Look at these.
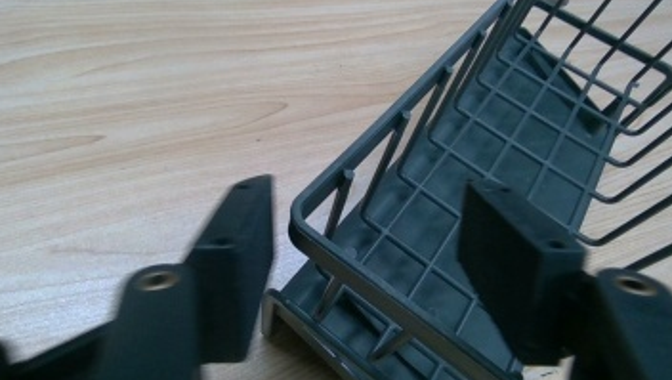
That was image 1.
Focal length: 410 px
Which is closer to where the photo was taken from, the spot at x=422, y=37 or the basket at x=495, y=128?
That's the basket at x=495, y=128.
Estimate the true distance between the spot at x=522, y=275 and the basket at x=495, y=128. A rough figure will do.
About 15 cm apart.
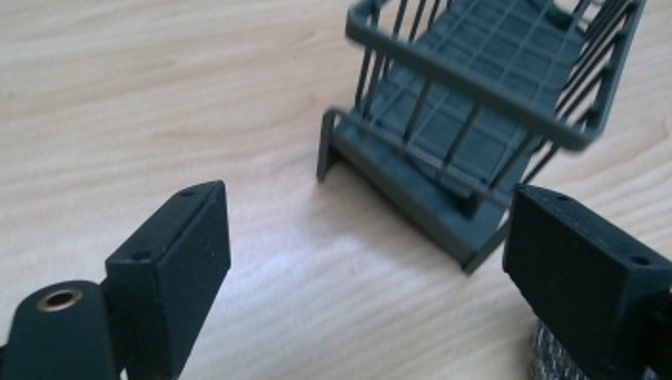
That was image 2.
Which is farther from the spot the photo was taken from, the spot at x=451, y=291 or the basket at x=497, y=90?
The spot at x=451, y=291, it's more distant.
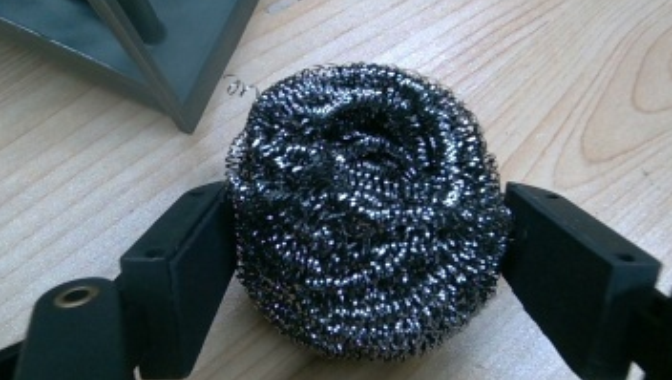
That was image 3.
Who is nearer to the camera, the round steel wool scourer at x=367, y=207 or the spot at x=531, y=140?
The round steel wool scourer at x=367, y=207 is closer.
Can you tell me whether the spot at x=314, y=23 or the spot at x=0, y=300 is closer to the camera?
It's the spot at x=0, y=300.
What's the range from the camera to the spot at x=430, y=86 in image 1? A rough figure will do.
Looks like 10 cm.
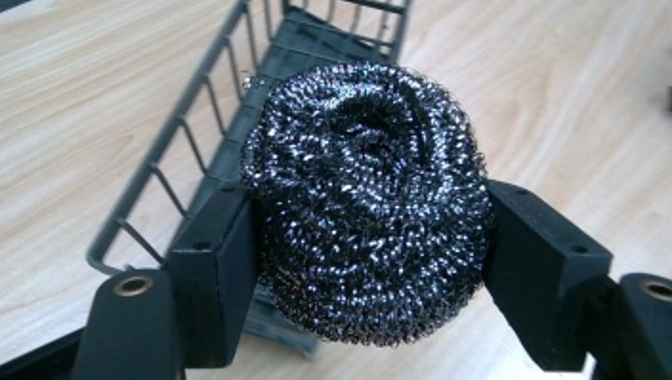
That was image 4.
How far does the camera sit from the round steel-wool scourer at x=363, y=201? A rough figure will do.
8 cm or so.
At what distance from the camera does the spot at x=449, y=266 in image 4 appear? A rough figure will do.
The spot at x=449, y=266 in image 4 sits about 8 cm away.
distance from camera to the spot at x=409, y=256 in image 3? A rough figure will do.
The camera is 7 cm from the spot at x=409, y=256 in image 3.
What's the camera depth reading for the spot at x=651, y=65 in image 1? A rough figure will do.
22 cm.
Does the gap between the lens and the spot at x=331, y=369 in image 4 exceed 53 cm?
No.
